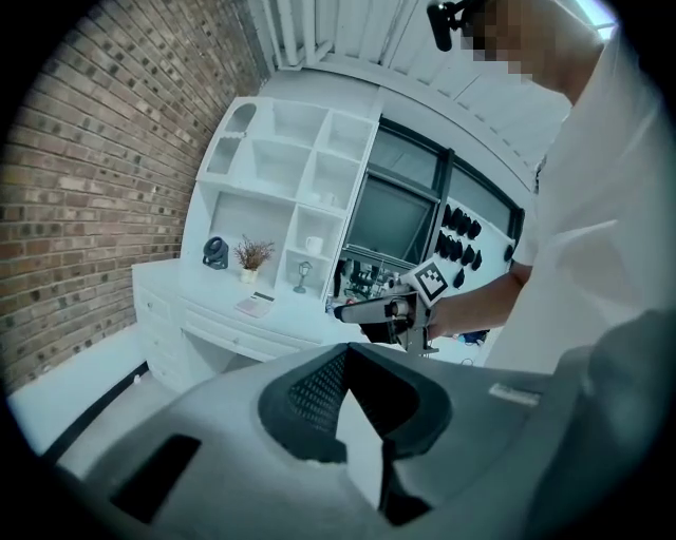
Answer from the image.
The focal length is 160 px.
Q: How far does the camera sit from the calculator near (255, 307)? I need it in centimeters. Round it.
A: 58
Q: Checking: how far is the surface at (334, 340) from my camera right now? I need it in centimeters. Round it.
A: 128
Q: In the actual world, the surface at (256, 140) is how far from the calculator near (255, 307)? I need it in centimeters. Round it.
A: 96
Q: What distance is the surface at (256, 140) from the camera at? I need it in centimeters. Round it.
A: 74
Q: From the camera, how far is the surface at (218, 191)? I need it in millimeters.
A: 933
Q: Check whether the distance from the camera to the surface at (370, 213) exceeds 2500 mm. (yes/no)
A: No
